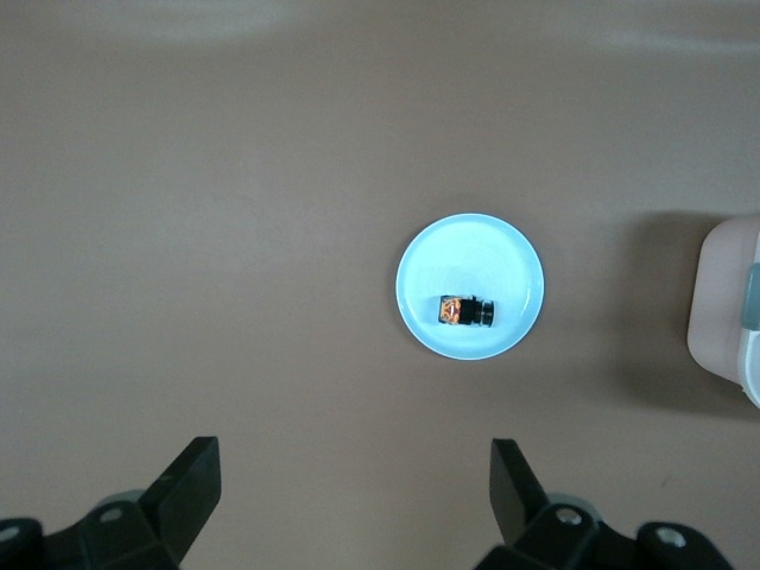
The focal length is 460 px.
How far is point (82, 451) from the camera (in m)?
0.631
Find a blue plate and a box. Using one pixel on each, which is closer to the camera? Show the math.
Blue plate: pixel (468, 244), depth ≈ 59.0 cm
Box: pixel (723, 303), depth ≈ 50.6 cm
Depths: 50.6 < 59.0
Closer to the camera: box
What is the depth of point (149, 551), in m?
0.086
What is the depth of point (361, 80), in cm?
59.0
